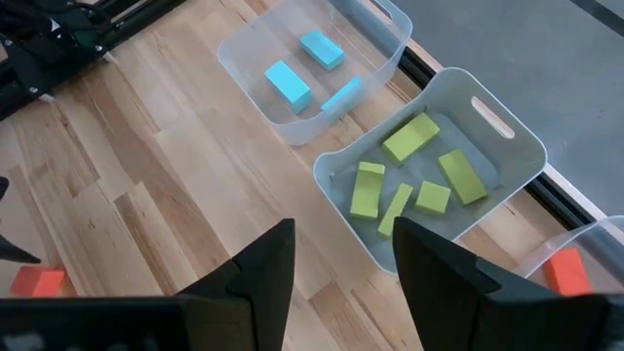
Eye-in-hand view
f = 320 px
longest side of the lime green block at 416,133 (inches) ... 2.6
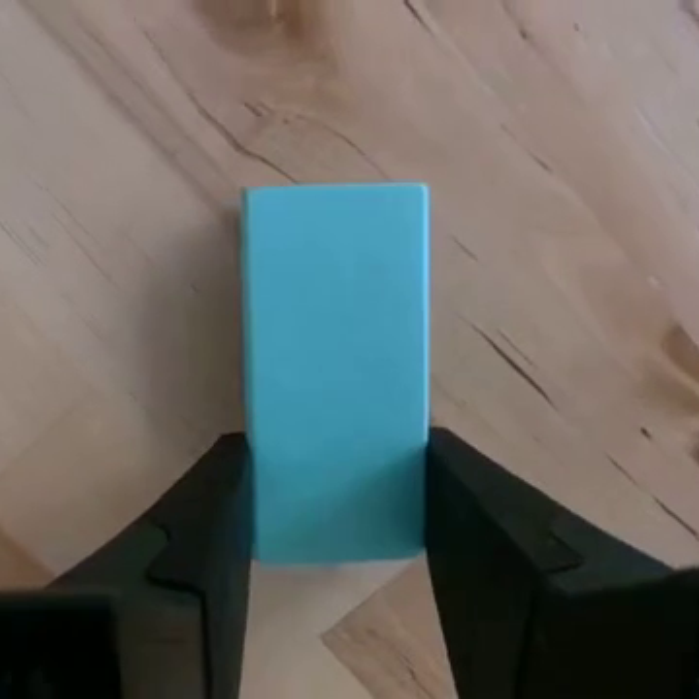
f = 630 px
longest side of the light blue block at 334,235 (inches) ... 2.3
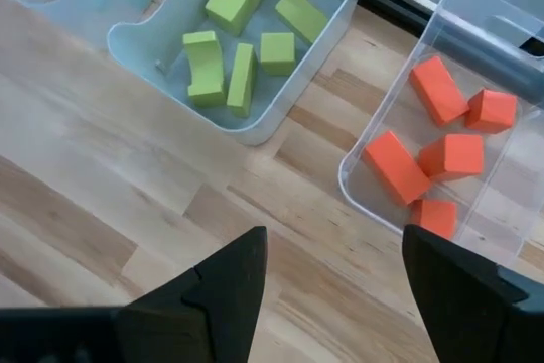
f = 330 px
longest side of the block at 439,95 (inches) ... 2.4
